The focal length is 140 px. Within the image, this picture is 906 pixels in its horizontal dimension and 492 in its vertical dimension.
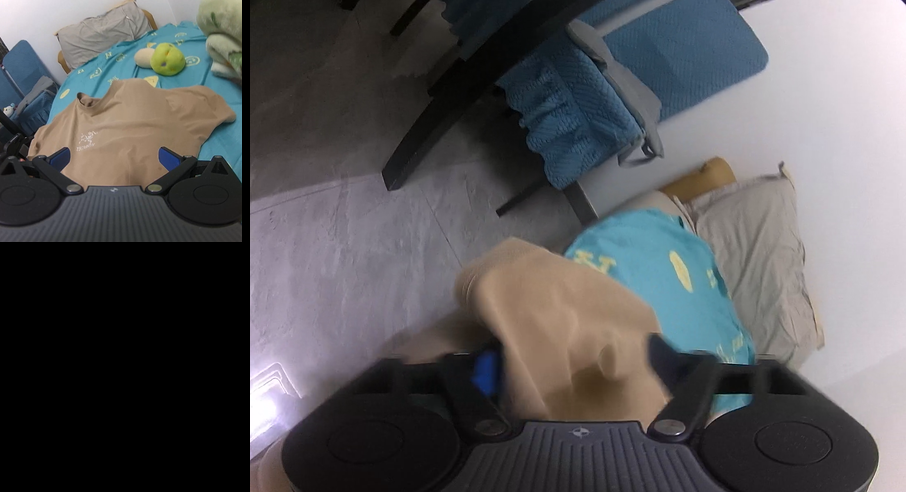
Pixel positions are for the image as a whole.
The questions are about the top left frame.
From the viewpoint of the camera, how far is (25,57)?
0.982 meters

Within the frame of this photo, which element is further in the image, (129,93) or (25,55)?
(25,55)

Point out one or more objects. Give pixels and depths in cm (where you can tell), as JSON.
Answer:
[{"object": "tan T-shirt", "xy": [127, 122], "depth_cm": 31.6}, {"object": "large green plush toy", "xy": [233, 40]}, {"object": "grey pillow", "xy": [101, 31], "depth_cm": 81.3}, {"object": "turquoise bedsheet", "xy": [224, 141], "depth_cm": 21.5}, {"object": "green plush ball", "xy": [167, 59], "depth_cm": 39.6}]

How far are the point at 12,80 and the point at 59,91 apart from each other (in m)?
0.917

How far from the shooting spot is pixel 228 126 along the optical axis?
23.0 cm

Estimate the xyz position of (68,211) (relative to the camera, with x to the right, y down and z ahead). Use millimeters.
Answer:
(-19, 34, 40)

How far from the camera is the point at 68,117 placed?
44.4cm

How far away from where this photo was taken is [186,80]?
1.241 ft

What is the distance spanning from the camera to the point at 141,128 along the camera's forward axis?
11.61 inches

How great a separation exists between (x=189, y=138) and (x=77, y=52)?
0.943 metres

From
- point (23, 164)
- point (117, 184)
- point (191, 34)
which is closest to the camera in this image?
point (23, 164)

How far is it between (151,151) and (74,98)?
0.465m

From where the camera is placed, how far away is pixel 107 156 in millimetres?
281

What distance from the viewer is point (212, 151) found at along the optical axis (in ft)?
0.694

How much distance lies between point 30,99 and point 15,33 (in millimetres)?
725

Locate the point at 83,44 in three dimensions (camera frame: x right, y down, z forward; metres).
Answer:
(-0.260, -0.541, 0.851)

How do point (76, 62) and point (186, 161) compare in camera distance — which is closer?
point (186, 161)

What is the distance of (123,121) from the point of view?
32.3 cm
